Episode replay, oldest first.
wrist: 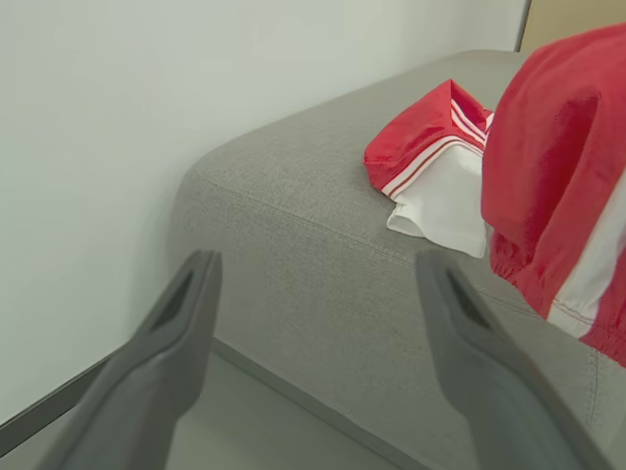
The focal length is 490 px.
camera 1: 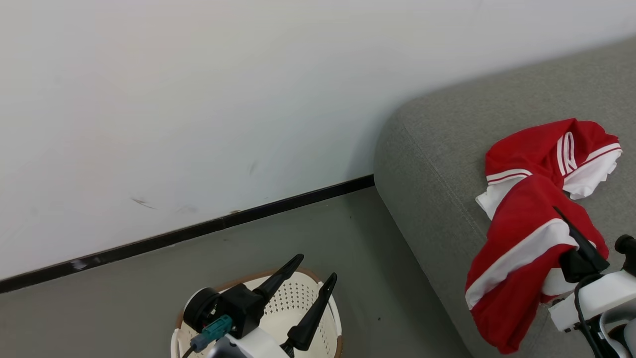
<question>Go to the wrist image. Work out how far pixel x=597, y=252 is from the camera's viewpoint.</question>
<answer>244 mm.</answer>
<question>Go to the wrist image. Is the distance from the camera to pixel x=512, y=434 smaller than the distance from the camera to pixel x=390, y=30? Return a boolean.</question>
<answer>True</answer>
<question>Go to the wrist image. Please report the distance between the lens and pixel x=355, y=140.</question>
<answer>629 mm.</answer>
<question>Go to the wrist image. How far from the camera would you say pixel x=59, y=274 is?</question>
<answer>617 mm.</answer>
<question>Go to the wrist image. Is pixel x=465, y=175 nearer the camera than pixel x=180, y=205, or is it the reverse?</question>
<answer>Pixel x=465, y=175.</answer>
